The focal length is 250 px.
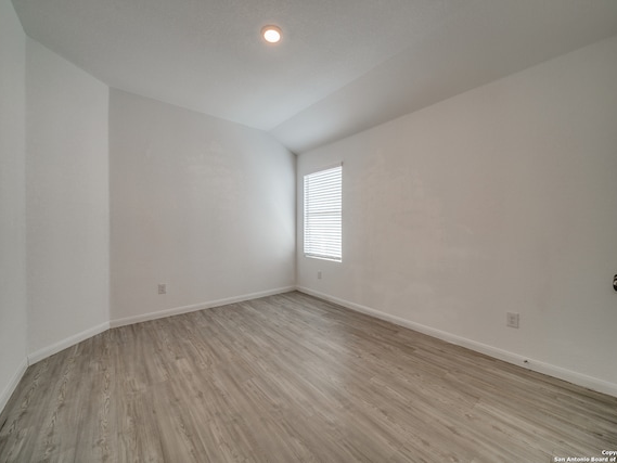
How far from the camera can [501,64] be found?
2.07 meters

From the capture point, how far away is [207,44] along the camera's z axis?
6.94 ft

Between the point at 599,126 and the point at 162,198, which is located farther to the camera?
the point at 162,198

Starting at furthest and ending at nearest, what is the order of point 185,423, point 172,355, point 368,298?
1. point 368,298
2. point 172,355
3. point 185,423

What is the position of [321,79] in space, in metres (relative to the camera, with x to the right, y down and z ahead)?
(0.13, -1.61, 2.63)

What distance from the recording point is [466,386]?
1838mm

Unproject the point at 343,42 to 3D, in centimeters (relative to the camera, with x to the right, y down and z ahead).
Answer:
(29, -159, 210)

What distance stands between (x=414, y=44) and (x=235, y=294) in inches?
144

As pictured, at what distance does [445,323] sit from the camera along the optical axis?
2559 millimetres

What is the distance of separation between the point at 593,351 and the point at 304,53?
10.5 feet

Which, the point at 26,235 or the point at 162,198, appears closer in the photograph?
the point at 26,235

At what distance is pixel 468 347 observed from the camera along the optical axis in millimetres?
2392

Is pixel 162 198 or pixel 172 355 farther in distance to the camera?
pixel 162 198

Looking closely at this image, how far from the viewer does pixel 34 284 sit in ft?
6.73

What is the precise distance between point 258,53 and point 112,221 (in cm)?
242

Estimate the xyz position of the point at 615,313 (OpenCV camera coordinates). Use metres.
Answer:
(2.04, 0.55, 1.73)

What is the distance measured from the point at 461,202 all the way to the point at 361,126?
5.15 ft

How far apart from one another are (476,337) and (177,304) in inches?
135

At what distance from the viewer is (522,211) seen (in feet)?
6.84

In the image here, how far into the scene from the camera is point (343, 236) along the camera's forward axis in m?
3.65

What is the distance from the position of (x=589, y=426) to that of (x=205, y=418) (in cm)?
223

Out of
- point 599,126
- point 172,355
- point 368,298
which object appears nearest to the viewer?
point 599,126

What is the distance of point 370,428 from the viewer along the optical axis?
56.7 inches
